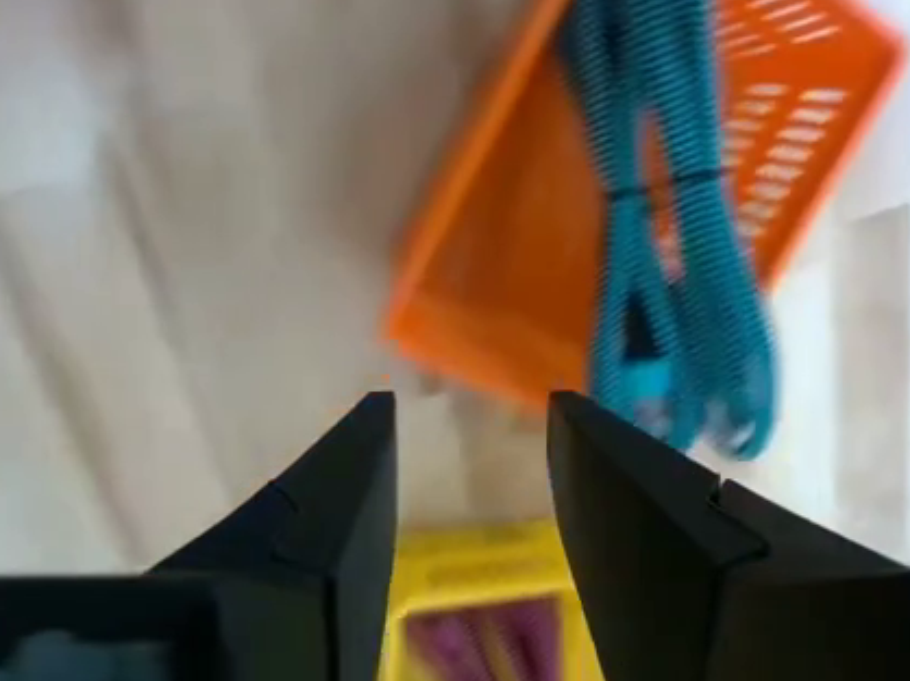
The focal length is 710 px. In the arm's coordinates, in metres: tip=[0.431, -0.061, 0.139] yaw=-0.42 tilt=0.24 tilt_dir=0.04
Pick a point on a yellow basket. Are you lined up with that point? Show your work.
Yellow basket: pixel (471, 566)
Spot straight below the gripper: (360, 260)
Offset right in the picture ≈ 0.036 m
Offset up in the picture ≈ -0.113 m
Picture right, in the arm's axes = (cos(yaw), sin(yaw)) = (cos(-0.42), sin(-0.42)) = (0.913, -0.408)
Picture up, in the arm's axes = (-sin(yaw), cos(yaw)) = (0.408, 0.913)
Move = offset right * picture right + offset up * picture up = 0.036 * (0.913, -0.408) + (-0.113) * (0.408, 0.913) = (-0.013, -0.118) m
Goal = tip + move = (0.431, -0.061) + (-0.013, -0.118) = (0.418, -0.179) m
Length of the move = sqrt((-0.013)^2 + (-0.118)^2) = 0.119 m
Lined up (within 0.02 m)? 0.119 >= 0.02, so no
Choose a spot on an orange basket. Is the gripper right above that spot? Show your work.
Orange basket: pixel (490, 314)
Spot straight below the gripper: (360, 260)
Offset right in the picture ≈ 0.049 m
Offset up in the picture ≈ -0.023 m
Picture right, in the arm's axes = (cos(yaw), sin(yaw)) = (cos(-0.42), sin(-0.42)) = (0.913, -0.408)
Picture up, in the arm's axes = (-sin(yaw), cos(yaw)) = (0.408, 0.913)
Move = offset right * picture right + offset up * picture up = 0.049 * (0.913, -0.408) + (-0.023) * (0.408, 0.913) = (0.035, -0.041) m
Goal = tip + move = (0.431, -0.061) + (0.035, -0.041) = (0.466, -0.102) m
Length of the move = sqrt(0.035^2 + (-0.041)^2) = 0.054 m
Lined up (within 0.02 m)? 0.054 >= 0.02, so no
